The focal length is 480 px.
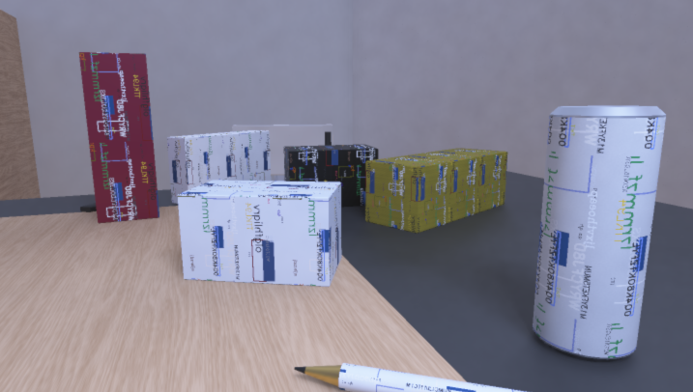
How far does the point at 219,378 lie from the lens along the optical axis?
240 millimetres

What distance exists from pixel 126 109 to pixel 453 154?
15.36 inches

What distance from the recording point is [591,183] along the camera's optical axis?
0.24m

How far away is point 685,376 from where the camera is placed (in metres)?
0.25

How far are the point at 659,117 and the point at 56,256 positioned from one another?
1.541 ft

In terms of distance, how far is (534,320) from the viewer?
28.1 centimetres

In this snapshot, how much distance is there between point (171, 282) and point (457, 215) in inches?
12.97

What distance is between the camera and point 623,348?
25.4 cm

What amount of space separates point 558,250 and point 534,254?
0.19m

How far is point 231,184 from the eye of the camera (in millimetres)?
397

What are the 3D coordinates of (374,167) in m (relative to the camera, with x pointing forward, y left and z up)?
(0.531, -0.031, 0.032)

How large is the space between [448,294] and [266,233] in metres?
0.14

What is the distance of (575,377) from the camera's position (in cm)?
24.5

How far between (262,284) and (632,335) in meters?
0.24

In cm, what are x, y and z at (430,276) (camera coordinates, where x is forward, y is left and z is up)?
(38.2, -6.7, -6.4)

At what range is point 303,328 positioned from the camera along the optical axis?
29.3 centimetres

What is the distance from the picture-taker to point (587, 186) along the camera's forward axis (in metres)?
0.24

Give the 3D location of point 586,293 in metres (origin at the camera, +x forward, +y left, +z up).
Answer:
(0.249, -0.123, -0.050)
